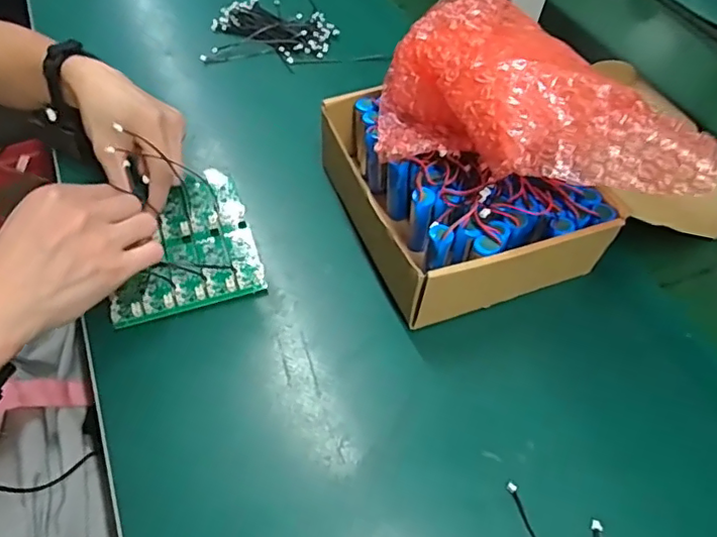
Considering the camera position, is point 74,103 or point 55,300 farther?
point 74,103

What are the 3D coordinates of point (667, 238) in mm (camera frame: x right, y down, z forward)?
(289, -28, 541)

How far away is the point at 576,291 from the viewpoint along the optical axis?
1.581ft

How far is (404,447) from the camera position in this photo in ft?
1.396

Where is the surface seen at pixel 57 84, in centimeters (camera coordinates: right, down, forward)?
(-27.9, -17.0, 51.7)

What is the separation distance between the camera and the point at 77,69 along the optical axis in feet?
1.626

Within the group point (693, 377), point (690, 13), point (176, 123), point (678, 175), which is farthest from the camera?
point (690, 13)

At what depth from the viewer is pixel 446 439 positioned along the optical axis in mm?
421

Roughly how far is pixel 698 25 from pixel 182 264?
0.777 meters

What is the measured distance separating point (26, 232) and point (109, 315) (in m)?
0.098

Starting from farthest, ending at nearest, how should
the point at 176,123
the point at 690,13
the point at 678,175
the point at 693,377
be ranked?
the point at 690,13
the point at 176,123
the point at 693,377
the point at 678,175

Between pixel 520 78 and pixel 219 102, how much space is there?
16.18 inches

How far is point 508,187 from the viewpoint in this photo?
446 mm

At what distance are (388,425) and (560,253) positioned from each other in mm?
185

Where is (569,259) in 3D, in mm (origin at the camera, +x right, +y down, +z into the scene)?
(166, -7, 456)

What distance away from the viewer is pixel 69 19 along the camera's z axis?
0.822m

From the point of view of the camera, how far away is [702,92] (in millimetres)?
825

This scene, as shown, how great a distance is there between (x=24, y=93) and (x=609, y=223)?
60.5cm

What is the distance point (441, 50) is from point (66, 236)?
0.923 ft

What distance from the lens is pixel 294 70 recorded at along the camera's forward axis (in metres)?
0.658

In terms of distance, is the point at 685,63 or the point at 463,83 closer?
the point at 463,83

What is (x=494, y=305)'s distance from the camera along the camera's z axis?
1.515 feet

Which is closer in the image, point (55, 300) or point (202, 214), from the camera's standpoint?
point (55, 300)
